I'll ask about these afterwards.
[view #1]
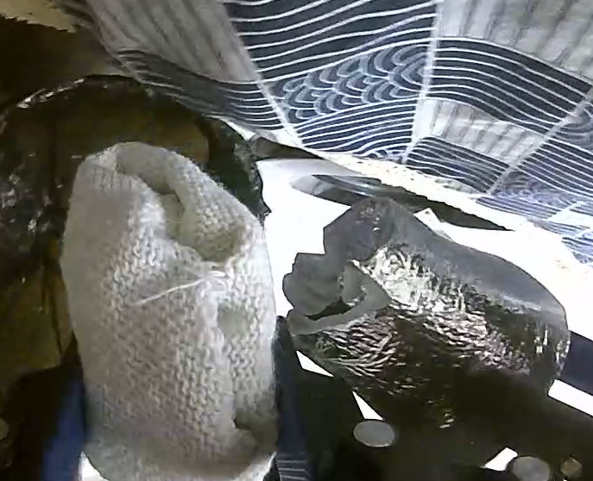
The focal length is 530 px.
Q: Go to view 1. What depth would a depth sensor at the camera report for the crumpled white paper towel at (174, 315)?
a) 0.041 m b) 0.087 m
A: b
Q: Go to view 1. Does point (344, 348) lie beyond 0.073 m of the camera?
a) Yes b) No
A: a
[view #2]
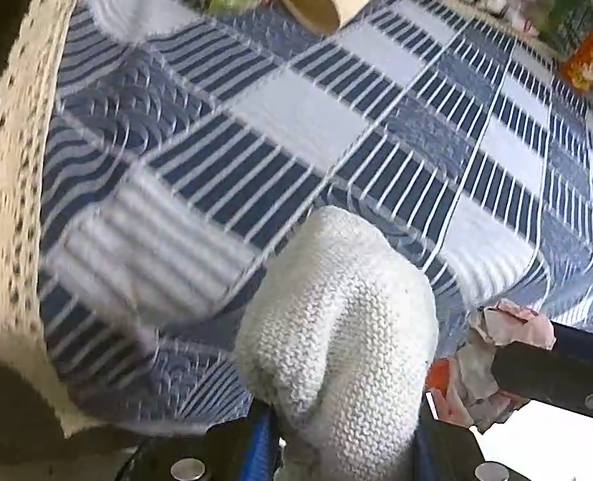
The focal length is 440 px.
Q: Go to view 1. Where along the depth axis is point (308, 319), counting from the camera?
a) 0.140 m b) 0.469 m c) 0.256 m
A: a
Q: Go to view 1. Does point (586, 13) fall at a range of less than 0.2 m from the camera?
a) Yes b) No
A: a
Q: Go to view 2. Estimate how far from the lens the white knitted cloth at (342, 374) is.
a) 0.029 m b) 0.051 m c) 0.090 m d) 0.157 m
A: c
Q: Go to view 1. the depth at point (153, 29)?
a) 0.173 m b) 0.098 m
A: a
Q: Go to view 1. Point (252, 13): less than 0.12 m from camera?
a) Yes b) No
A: b
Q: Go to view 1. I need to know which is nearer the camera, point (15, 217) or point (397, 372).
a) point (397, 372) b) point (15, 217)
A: a
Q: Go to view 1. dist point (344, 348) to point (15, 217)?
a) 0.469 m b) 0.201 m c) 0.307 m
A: c
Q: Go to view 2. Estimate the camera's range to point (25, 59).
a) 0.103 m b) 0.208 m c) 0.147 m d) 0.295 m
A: b
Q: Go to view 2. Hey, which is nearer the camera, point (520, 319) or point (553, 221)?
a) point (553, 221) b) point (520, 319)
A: b
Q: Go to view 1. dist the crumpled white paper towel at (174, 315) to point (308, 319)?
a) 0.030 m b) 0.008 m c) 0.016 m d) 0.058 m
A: d
